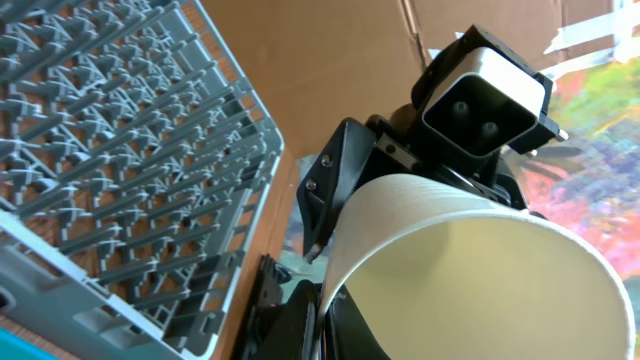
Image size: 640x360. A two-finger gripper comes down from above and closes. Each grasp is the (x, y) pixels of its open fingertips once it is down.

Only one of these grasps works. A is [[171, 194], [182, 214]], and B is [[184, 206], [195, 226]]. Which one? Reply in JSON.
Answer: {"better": "A", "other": "finger_hits_object"}

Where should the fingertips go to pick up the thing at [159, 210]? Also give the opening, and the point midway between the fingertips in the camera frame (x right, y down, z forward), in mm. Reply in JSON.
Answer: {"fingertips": [[173, 191], [181, 215]], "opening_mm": 34, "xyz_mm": [-192, 31, 434]}

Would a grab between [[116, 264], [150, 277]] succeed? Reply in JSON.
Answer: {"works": true}

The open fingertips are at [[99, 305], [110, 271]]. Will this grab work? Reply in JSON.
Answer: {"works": false, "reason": "misses"}

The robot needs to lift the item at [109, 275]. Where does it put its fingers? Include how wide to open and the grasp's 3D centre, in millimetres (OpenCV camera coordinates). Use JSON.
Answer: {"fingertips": [[137, 283], [146, 256]], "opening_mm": 30, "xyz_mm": [-195, 97, 351]}

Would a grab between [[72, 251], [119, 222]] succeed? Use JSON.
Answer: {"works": true}

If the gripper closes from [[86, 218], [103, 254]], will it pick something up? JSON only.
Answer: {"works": true}

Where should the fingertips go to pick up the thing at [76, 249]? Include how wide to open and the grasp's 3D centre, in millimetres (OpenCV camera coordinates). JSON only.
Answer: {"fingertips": [[83, 223], [102, 253]], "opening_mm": 37, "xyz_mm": [-236, 60, 334]}

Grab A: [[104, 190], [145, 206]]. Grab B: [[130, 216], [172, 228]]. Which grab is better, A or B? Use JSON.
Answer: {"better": "A", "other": "finger_hits_object"}

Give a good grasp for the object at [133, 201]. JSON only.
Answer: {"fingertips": [[111, 195], [138, 206]]}

